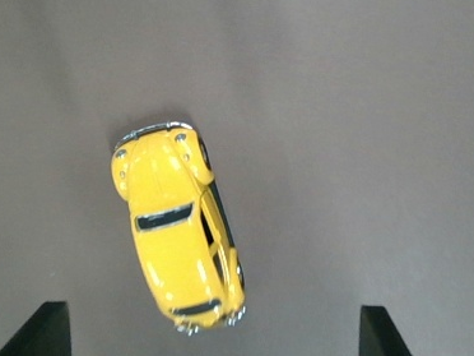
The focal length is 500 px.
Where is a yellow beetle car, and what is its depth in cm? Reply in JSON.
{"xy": [180, 231], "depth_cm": 23.1}
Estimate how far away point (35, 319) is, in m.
0.135
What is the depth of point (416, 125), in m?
0.254
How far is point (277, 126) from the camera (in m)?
0.256
